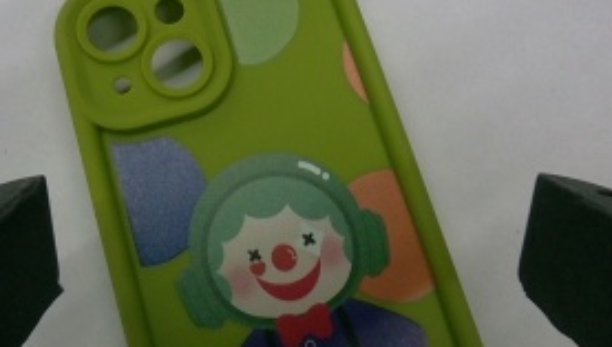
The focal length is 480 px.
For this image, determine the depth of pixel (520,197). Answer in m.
Approximately 0.137 m.
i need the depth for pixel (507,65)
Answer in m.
Roughly 0.144 m from the viewpoint.
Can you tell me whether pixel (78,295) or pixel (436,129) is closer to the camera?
Pixel (78,295), it seems.
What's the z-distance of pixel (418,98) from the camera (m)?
0.138 m or so.
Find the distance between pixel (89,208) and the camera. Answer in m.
Roughly 0.118 m from the viewpoint.
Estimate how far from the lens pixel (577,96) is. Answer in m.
Its depth is about 0.145 m.
